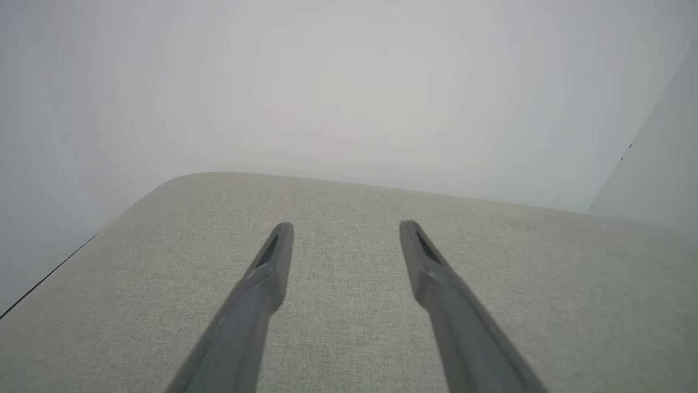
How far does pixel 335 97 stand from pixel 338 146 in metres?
0.11

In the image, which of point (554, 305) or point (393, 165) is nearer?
point (554, 305)

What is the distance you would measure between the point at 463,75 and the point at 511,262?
16.37 inches

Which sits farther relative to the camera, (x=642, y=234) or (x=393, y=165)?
(x=393, y=165)

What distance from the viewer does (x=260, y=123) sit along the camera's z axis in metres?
0.58

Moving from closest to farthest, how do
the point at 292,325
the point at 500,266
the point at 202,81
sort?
the point at 292,325, the point at 500,266, the point at 202,81

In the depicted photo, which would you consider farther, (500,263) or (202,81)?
(202,81)

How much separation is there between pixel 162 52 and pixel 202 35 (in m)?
0.09

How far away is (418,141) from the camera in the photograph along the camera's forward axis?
62.3 centimetres

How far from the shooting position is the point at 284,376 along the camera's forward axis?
0.19 meters

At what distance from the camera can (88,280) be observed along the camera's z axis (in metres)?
0.25

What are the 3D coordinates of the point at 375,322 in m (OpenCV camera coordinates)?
(0.025, 0.120, 0.236)

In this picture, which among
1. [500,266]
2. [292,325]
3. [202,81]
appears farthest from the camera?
[202,81]

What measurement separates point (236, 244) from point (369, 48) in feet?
1.44

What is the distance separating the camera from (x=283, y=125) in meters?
0.58

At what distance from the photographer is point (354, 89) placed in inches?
22.03

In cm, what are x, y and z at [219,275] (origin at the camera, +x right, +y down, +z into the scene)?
(-13.0, 8.9, 26.8)

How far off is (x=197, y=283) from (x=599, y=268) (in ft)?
1.47

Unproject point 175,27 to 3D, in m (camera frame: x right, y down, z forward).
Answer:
(-0.321, -0.299, 0.486)

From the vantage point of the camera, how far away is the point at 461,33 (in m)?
0.52

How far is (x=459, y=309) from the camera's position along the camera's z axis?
66mm

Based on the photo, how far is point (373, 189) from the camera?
0.45 m

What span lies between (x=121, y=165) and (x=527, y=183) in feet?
3.28
